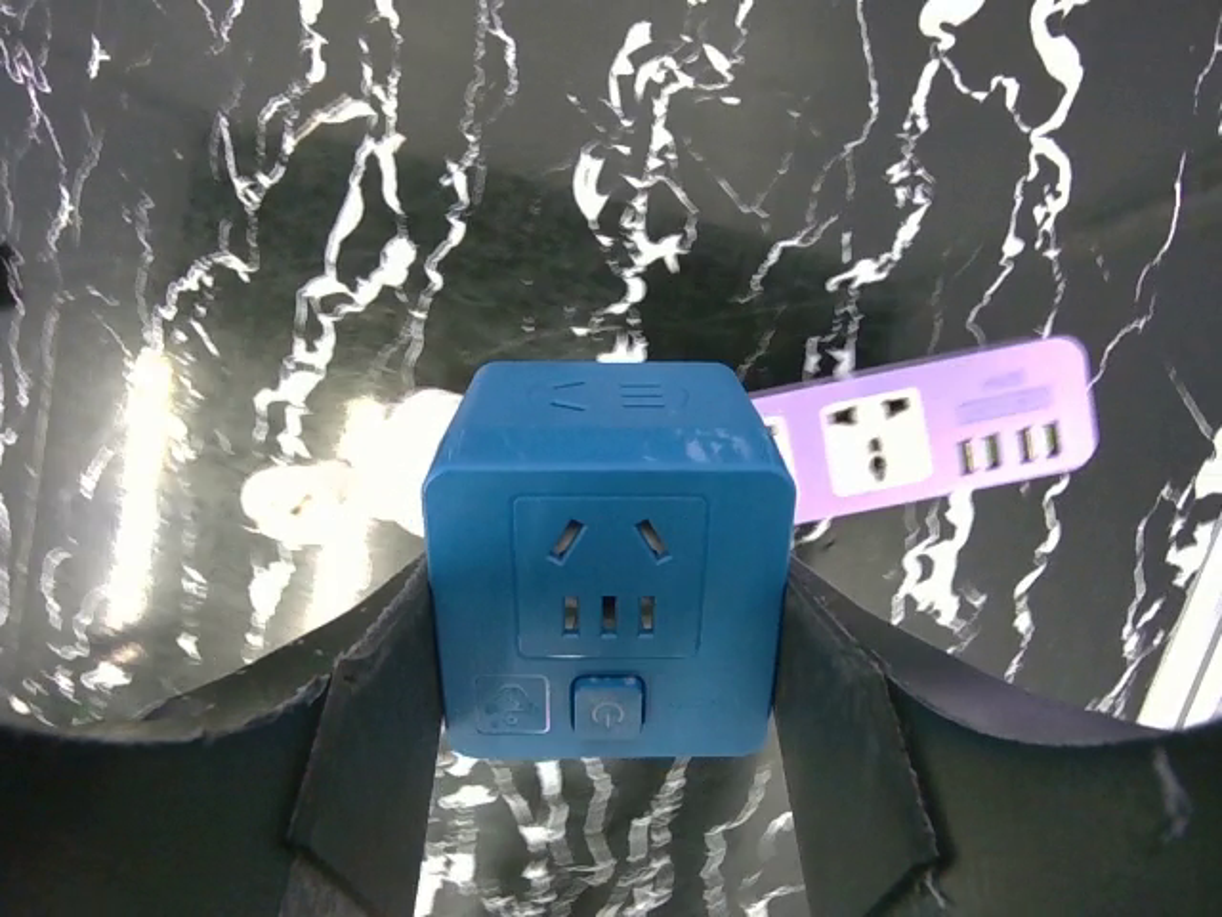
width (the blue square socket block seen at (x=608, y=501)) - 5.7 cm.
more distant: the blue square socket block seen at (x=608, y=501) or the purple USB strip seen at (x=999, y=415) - The purple USB strip.
